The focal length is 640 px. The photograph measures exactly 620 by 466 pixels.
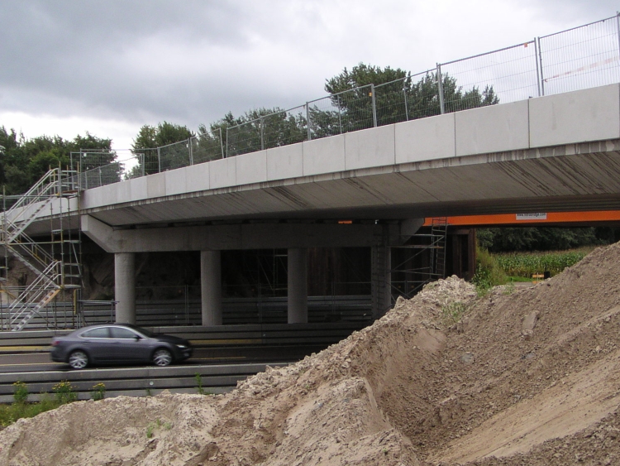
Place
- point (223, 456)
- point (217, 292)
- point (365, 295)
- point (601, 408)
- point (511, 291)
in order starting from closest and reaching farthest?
point (601, 408)
point (223, 456)
point (511, 291)
point (217, 292)
point (365, 295)

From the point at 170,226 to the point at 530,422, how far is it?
82.3 feet

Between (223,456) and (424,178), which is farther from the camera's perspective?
(424,178)

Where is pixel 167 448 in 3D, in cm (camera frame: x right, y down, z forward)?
(-165, 248, 731)

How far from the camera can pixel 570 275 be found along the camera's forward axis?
24.8 feet

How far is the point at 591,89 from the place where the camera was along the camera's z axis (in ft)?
33.2

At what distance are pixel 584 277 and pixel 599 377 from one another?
84.4 inches

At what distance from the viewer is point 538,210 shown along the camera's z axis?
20.7m

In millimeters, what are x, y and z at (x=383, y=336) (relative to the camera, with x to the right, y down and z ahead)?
(903, 1275, 7786)

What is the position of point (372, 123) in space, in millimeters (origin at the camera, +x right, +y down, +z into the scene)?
(1410, -2452, 14460)

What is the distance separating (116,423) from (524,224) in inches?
1143

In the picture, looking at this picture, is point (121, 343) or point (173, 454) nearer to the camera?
point (173, 454)

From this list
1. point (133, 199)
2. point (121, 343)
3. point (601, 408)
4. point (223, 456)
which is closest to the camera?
point (601, 408)

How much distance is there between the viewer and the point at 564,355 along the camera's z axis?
632 cm

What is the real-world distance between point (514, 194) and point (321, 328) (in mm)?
13331

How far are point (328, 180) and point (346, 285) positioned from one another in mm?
26061

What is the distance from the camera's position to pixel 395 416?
6.87m

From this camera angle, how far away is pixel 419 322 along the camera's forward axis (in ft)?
27.6

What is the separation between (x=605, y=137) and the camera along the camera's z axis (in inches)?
391

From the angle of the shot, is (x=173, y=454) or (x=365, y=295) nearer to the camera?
(x=173, y=454)

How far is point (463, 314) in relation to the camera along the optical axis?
342 inches

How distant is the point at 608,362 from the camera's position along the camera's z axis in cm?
560

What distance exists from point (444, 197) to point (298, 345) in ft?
37.0
